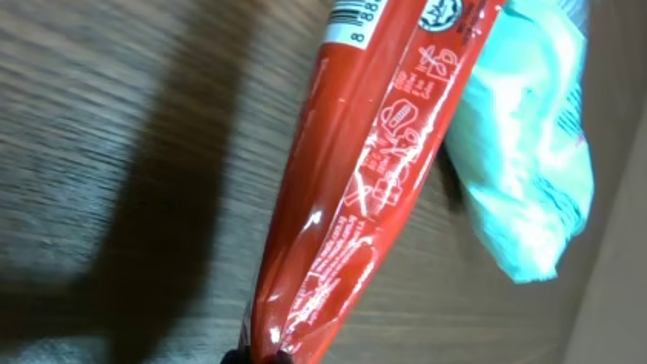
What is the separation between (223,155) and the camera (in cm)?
10.5

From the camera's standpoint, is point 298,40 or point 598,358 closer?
point 298,40

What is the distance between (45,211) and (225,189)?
4.0 cm

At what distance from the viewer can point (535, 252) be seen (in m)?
0.20

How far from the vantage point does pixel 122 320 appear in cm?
9.3

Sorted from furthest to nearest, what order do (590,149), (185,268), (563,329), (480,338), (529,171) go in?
(563,329)
(590,149)
(480,338)
(529,171)
(185,268)

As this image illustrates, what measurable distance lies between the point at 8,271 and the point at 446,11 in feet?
0.28

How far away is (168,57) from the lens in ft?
0.29

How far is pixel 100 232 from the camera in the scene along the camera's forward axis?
0.09 meters

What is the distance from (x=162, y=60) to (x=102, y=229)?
0.107ft

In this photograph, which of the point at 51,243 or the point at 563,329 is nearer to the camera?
the point at 51,243

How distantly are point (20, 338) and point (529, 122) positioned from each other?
151 mm

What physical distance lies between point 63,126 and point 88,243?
0.02 metres

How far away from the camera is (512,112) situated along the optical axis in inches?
6.08

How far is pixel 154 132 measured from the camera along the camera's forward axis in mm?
90

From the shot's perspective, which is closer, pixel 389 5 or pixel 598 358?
pixel 389 5

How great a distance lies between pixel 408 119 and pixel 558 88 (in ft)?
0.34

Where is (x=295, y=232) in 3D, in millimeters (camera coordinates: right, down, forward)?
(-5, 8, 82)

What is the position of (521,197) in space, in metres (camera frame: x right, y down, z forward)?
(0.068, 0.005, 0.183)

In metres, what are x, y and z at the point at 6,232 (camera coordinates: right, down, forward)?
(-0.049, 0.008, 0.072)

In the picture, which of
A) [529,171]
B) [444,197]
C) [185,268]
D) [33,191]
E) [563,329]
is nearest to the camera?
[33,191]

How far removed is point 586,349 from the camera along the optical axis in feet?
1.82

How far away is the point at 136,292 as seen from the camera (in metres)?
0.09
